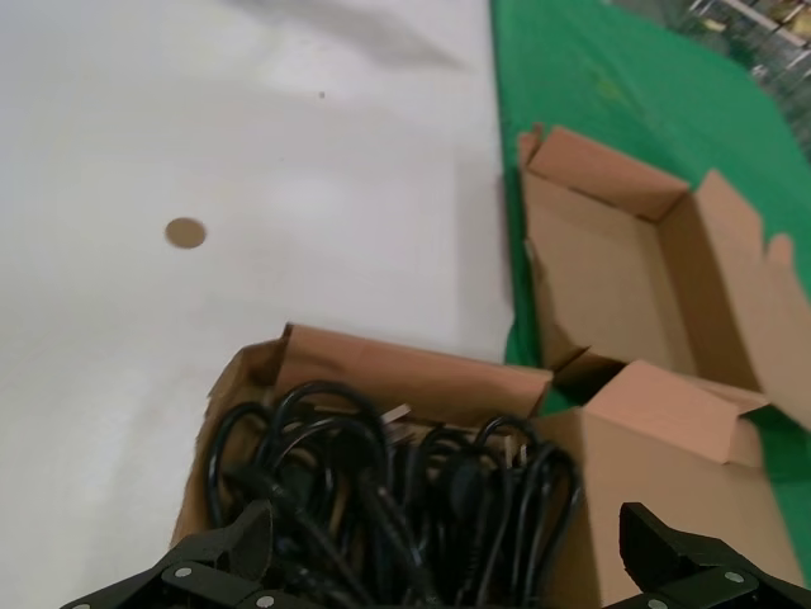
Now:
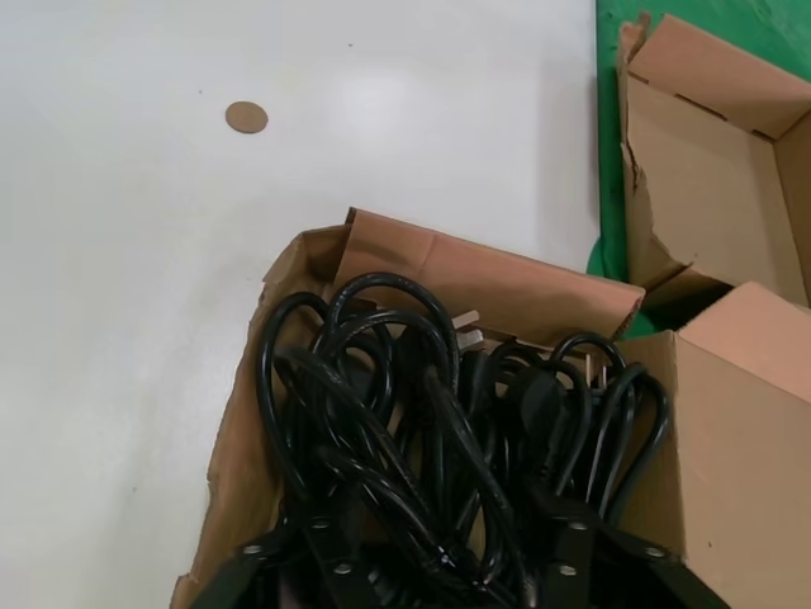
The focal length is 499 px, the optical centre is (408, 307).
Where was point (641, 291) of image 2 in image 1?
[550, 374]
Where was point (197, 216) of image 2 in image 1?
[140, 331]
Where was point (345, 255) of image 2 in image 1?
[284, 364]
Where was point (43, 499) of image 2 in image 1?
out of view
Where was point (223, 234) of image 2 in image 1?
[166, 346]
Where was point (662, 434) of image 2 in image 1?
[576, 501]
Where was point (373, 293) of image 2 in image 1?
[311, 397]
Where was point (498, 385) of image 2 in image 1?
[430, 470]
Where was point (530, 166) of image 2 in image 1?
[449, 260]
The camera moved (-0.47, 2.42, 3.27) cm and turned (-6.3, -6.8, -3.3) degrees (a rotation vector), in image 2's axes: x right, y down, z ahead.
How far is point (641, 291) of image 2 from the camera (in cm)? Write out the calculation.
Match in image 1: (550, 374)
Lens distortion: small
Corrected for the turn = (550, 374) rotated by (6.3, 6.8, 3.3) degrees = (612, 330)
Disparity in y = 330 - 291 = 39 px
Pixels from centre = 330 - 307 = 23 px
Depth = (focal length * move down - pixels from centre * move ahead) / disparity = (499 * 2.42 - 23 * 3.27) / 39 = (1207.58 - 75.21) / 39 = 1132.37 / 39 = 29.0 cm
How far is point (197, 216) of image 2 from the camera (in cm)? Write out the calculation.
Match in image 1: (140, 331)
Lens distortion: small
Corrected for the turn = (140, 331) rotated by (6.3, 6.8, 3.3) degrees = (212, 263)
Disparity in y = 263 - 216 = 47 px
Pixels from centre = 263 - 307 = -44 px
Depth = (focal length * move down - pixels from centre * move ahead) / disparity = (499 * 2.42 - (-44) * 3.27) / 47 = (1207.58 - (-143.88)) / 47 = 1351.46 / 47 = 28.8 cm
